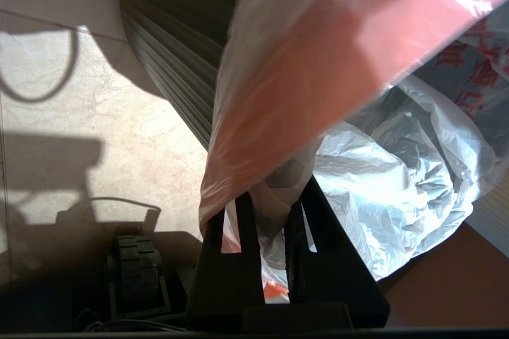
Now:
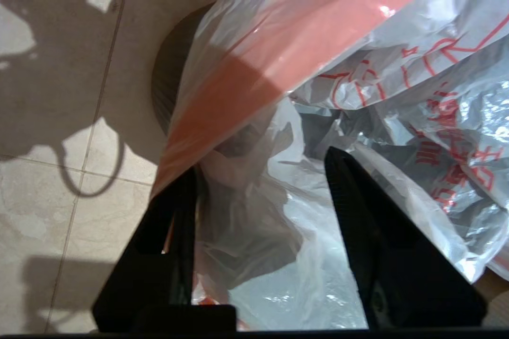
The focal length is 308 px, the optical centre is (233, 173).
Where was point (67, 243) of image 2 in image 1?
[1, 112]
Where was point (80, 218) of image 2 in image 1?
[10, 81]
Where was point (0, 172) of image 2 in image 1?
out of view
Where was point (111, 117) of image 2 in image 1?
out of view
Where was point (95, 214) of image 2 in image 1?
[28, 74]
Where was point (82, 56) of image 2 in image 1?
out of view
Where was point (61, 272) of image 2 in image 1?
[4, 148]
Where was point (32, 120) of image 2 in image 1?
out of view
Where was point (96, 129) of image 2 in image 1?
out of view
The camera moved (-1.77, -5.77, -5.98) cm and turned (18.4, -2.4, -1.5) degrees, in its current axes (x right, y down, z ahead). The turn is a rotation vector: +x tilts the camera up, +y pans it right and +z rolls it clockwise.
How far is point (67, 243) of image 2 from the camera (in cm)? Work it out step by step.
Match in image 1: (1, 112)
Lens distortion: small
Without the rotation = (1, 112) rotated by (-18.4, 2.4, 1.5) degrees = (24, 207)
Parallax in x = 24 − 67 = -43 px
Pixels from centre = 24 − 233 = -209 px
Depth = (focal length × move right − pixels from centre × move ahead) / parallax = (308 × (-1.77) − (-209) × (-5.98)) / (-43) = (-545.16 − 1249.82) / (-43) = -1794.98 / (-43) = 41.7 cm
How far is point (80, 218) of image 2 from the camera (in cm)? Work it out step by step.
Match in image 1: (10, 81)
Lens distortion: small
Without the rotation = (10, 81) rotated by (-18.4, 2.4, 1.5) degrees = (39, 178)
Parallax in x = 39 − 80 = -41 px
Pixels from centre = 39 − 233 = -194 px
Depth = (focal length × move right − pixels from centre × move ahead) / parallax = (308 × (-1.77) − (-194) × (-5.98)) / (-41) = (-545.16 − 1160.12) / (-41) = -1705.28 / (-41) = 41.6 cm
